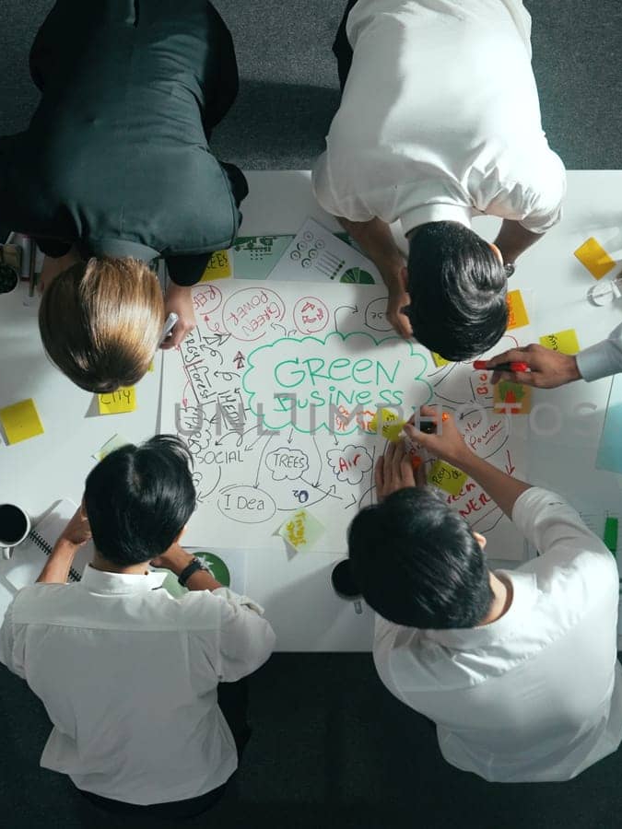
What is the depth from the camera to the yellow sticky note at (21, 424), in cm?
173.7
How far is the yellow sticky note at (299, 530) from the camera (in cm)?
174.8
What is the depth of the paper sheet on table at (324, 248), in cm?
178.3
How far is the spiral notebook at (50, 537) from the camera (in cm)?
174.6
